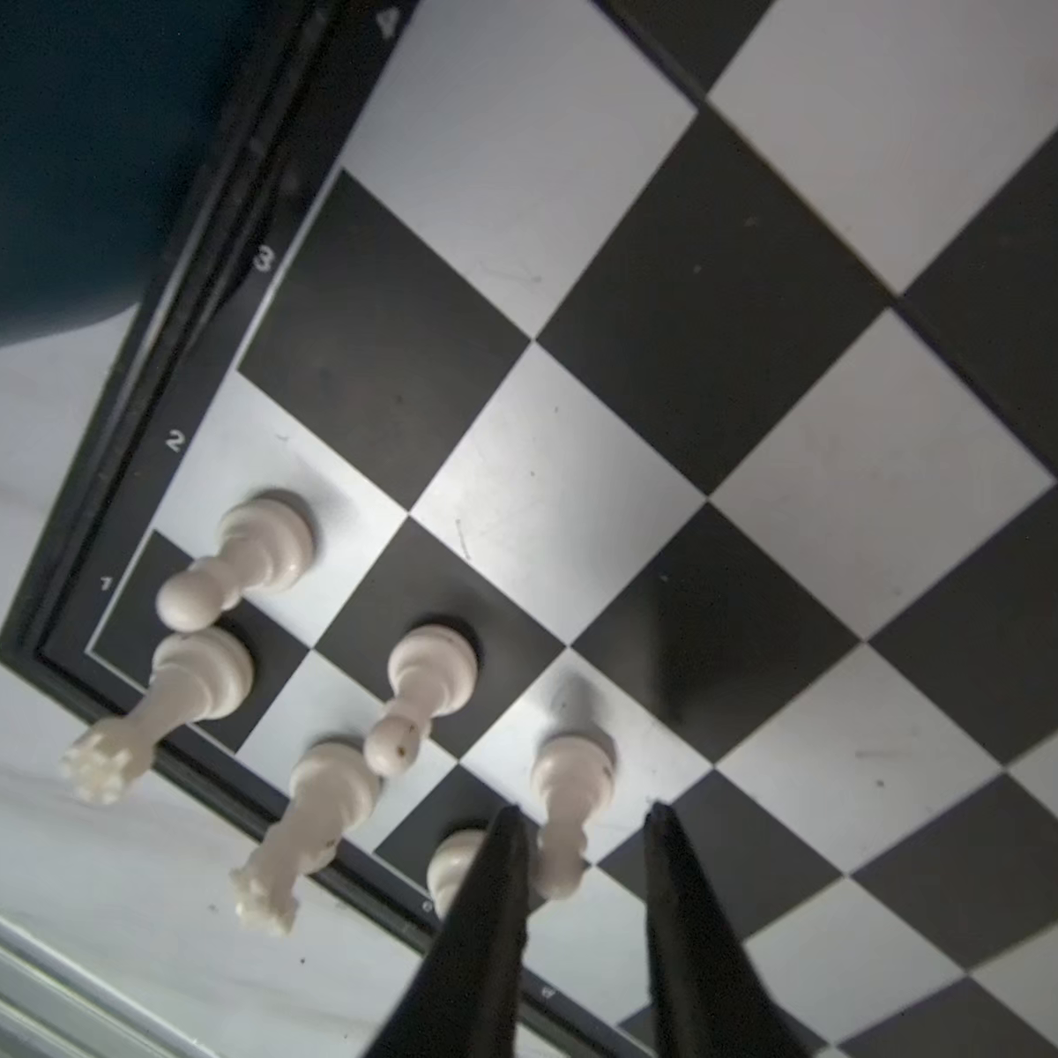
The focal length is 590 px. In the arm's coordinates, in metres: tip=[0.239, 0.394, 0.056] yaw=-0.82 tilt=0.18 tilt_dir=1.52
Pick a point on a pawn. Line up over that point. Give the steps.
Pawn: pixel (575, 765)
Going straight down, the gripper lands at: (578, 811)
Gap right in the image ≈ -0.001 m
Gap up in the image ≈ 0.000 m
Image right, in the arm's axes = (cos(yaw), sin(yaw)) = (cos(-0.82), sin(-0.82)) = (0.682, -0.731)
Image up, in the arm's axes = (-sin(yaw), cos(yaw)) = (0.731, 0.682)
Move = gap right · image right + gap up · image up = -0.001 · (0.682, -0.731) + 0.000 · (0.731, 0.682) = (-0.001, 0.001) m
New position = tip + move = (0.239, 0.394) + (-0.001, 0.001) = (0.238, 0.395) m
Length of the move = √((-0.001)² + 0.001²) = 0.001 m
Already lined up (within 0.02 m)? 0.001 < 0.02, so yes
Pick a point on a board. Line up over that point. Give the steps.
Board: pixel (862, 368)
Going straight down, the gripper lands at: (578, 811)
Gap right in the image ≈ 0.039 m
Gap up in the image ≈ 0.067 m
Image right, in the arm's axes = (cos(yaw), sin(yaw)) = (cos(-0.82), sin(-0.82)) = (0.682, -0.731)
Image up, in the arm's axes = (-sin(yaw), cos(yaw)) = (0.731, 0.682)
Move = gap right · image right + gap up · image up = 0.039 · (0.682, -0.731) + 0.067 · (0.731, 0.682) = (0.076, 0.017) m
New position = tip + move = (0.239, 0.394) + (0.076, 0.017) = (0.315, 0.411) m
Length of the move = √(0.076² + 0.017²) = 0.078 m
Already lined up (within 0.02 m)? 0.078 ≥ 0.02, so no
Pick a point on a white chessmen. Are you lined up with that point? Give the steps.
White chessmen: pixel (434, 663)
Going straight down, the gripper lands at: (578, 811)
Gap right in the image ≈ -0.026 m
Gap up in the image ≈ 0.019 m
Image right, in the arm's axes = (cos(yaw), sin(yaw)) = (cos(-0.82), sin(-0.82)) = (0.682, -0.731)
Image up, in the arm's axes = (-sin(yaw), cos(yaw)) = (0.731, 0.682)
Move = gap right · image right + gap up · image up = -0.026 · (0.682, -0.731) + 0.019 · (0.731, 0.682) = (-0.004, 0.032) m
New position = tip + move = (0.239, 0.394) + (-0.004, 0.032) = (0.235, 0.426) m
Length of the move = √((-0.004)² + 0.032²) = 0.032 m
Lined up (within 0.02 m)? 0.032 ≥ 0.02, so no
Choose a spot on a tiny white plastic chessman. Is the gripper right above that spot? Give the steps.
Tiny white plastic chessman: pixel (204, 670)
Going straight down, the gripper lands at: (578, 811)
Gap right in the image ≈ -0.071 m
Gap up in the image ≈ 0.014 m
Image right, in the arm's axes = (cos(yaw), sin(yaw)) = (cos(-0.82), sin(-0.82)) = (0.682, -0.731)
Image up, in the arm's axes = (-sin(yaw), cos(yaw)) = (0.731, 0.682)
Move = gap right · image right + gap up · image up = -0.071 · (0.682, -0.731) + 0.014 · (0.731, 0.682) = (-0.038, 0.061) m
New position = tip + move = (0.239, 0.394) + (-0.038, 0.061) = (0.201, 0.455) m
Length of the move = √((-0.038)² + 0.061²) = 0.072 m
Lined up (within 0.02 m)? 0.072 ≥ 0.02, so no
